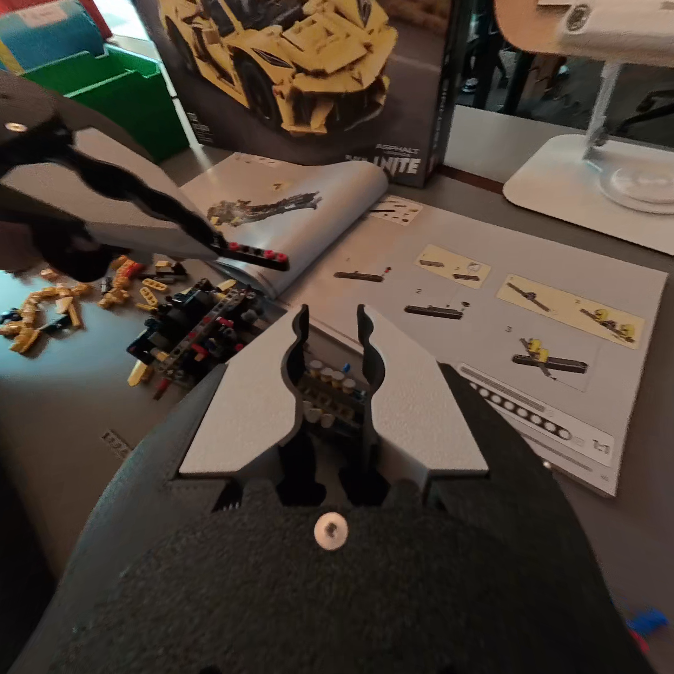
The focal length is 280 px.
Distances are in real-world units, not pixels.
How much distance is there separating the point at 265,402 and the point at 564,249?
11.77 inches

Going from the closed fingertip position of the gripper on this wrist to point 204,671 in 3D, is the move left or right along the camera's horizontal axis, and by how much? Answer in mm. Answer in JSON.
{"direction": "left", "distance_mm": 16}

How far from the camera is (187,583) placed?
4.4 centimetres

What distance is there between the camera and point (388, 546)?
48 mm

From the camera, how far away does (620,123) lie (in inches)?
60.46

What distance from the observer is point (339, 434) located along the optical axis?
0.18 metres

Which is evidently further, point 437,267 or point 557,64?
point 557,64

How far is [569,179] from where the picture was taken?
30.3 centimetres

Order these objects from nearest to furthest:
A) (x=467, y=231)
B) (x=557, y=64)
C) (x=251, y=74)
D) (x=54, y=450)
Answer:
(x=54, y=450) < (x=467, y=231) < (x=251, y=74) < (x=557, y=64)

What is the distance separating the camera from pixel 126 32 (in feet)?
4.60

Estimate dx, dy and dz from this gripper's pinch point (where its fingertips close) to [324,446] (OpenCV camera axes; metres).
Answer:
(-0.007, 0.086, 0.031)

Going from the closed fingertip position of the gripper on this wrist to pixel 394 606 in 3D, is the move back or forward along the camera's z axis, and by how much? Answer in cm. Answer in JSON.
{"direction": "back", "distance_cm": 11.1}

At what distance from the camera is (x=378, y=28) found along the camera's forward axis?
0.24 meters

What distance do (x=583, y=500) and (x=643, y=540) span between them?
2.7 cm

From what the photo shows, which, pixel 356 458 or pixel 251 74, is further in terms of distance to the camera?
pixel 251 74

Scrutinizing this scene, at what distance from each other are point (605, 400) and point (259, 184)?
16.34 inches

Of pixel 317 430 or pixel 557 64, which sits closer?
pixel 317 430

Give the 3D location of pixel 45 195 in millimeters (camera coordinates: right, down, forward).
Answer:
(-149, -72, 144)

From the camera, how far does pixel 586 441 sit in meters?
0.17

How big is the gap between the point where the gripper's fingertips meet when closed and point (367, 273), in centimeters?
12.2

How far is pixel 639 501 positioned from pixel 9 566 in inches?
13.68

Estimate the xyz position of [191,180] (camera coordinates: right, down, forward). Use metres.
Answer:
(-0.207, -0.223, 0.403)

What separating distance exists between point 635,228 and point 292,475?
1.176ft

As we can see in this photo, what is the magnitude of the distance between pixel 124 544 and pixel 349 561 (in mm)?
41

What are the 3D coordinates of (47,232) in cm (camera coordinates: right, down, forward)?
(-16.1, -5.8, 15.7)

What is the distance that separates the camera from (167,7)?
32.1 cm

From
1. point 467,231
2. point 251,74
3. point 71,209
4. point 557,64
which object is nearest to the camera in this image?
point 71,209
